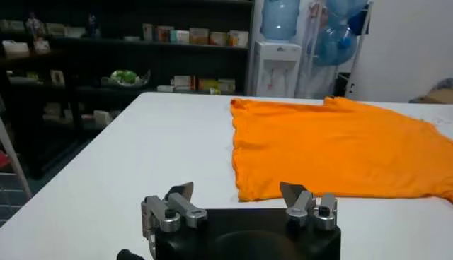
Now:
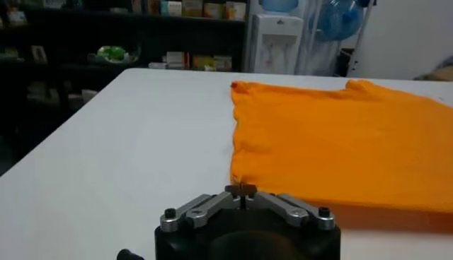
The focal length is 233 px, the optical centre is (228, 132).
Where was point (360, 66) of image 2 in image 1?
[358, 89]
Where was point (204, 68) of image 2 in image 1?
[209, 91]
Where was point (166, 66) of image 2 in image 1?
[174, 89]
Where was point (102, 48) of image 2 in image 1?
[115, 72]
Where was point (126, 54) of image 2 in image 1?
[137, 78]
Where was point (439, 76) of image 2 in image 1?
[433, 98]
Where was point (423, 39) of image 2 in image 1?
[416, 64]
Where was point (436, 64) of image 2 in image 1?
[431, 87]
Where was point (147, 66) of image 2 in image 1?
[156, 88]
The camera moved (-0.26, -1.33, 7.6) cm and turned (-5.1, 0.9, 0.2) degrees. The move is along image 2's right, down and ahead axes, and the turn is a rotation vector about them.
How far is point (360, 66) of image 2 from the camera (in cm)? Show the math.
Match in image 1: (358, 89)
Lens distortion: small
Corrected for the turn = (358, 89) rotated by (5.1, -0.9, -0.2) degrees = (356, 67)
Parallax in x = 356 - 360 = -4 px, too small to triangulate
Depth ~ 205.6 cm
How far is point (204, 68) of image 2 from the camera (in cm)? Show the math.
Match in image 1: (209, 91)
Lens distortion: small
Corrected for the turn = (209, 91) rotated by (5.1, -0.9, -0.2) degrees = (205, 69)
Parallax in x = 205 - 204 = 1 px, too small to triangulate
Depth ~ 182.6 cm
